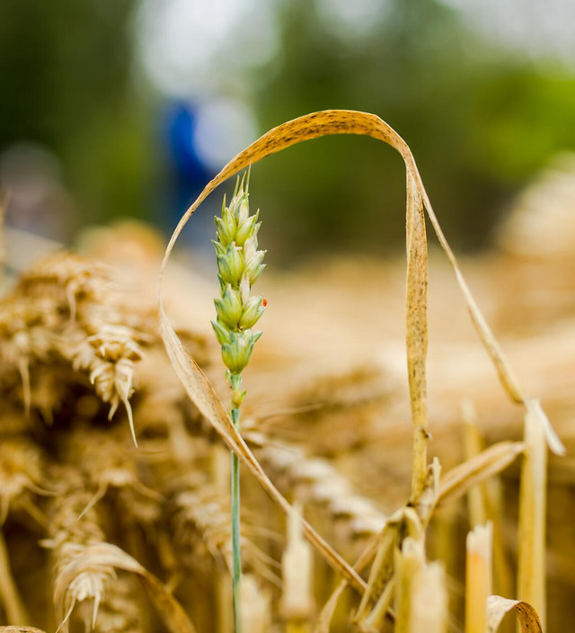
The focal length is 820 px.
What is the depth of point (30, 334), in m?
0.286
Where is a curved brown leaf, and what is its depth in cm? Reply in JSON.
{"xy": [508, 606], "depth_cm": 23.2}
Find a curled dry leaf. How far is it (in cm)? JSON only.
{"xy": [414, 300], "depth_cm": 23.0}
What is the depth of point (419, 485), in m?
0.226
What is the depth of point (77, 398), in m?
0.330
